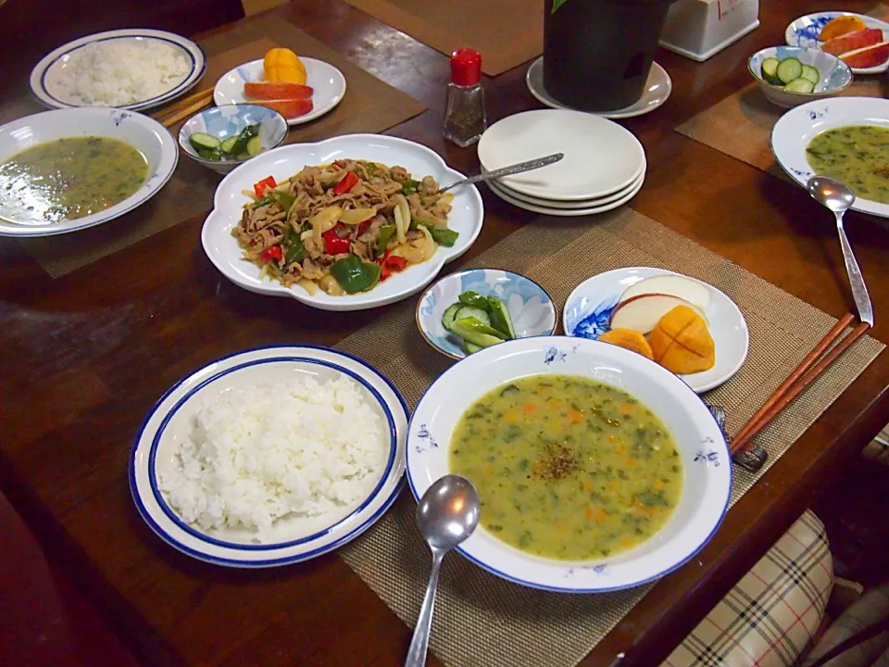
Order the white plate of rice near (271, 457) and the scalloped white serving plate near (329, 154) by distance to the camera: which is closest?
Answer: the white plate of rice
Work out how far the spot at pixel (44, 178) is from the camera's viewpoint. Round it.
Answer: 104 centimeters
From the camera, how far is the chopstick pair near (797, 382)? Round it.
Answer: 81 centimeters
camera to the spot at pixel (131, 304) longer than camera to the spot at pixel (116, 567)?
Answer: yep
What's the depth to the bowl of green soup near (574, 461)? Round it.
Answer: 72 centimeters
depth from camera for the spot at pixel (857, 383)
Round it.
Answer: 82 centimeters
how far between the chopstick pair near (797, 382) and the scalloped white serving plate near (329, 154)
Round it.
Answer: 52 centimeters
